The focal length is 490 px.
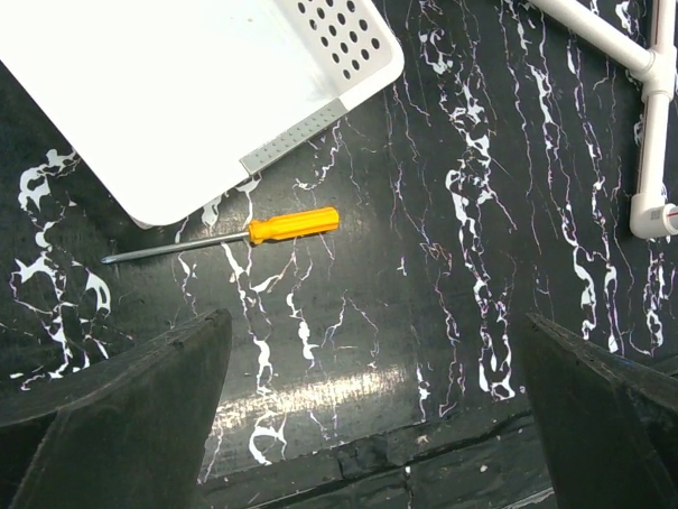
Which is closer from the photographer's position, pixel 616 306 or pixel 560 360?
pixel 560 360

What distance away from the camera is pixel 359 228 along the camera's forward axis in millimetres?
399

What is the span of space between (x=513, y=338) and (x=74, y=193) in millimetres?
375

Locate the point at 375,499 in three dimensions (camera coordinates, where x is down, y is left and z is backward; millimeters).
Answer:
(194, -30, -378)

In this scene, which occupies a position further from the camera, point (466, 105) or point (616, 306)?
point (616, 306)

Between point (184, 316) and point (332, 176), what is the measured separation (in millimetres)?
156

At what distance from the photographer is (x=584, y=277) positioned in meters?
0.491

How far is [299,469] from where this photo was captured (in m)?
0.359

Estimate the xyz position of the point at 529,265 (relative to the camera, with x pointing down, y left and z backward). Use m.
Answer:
(0.010, -0.188, -0.463)

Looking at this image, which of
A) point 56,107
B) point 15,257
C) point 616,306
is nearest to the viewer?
point 56,107

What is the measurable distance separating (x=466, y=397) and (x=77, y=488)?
15.10 inches

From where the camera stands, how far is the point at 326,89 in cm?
39.6

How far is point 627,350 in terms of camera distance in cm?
50.3

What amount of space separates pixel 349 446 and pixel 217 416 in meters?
0.105

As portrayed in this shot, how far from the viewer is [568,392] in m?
0.106

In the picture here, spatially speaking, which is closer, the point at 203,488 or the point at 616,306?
the point at 203,488

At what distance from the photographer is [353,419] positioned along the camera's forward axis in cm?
37.7

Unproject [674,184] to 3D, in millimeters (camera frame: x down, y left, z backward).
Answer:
(-88, -419, -569)

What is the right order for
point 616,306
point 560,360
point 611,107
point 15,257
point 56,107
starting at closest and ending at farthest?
point 560,360 → point 56,107 → point 15,257 → point 616,306 → point 611,107

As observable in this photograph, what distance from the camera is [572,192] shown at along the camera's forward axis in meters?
0.499

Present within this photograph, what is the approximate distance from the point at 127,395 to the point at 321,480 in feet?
1.014

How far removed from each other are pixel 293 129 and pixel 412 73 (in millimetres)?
194

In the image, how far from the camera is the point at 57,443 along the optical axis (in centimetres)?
7.4
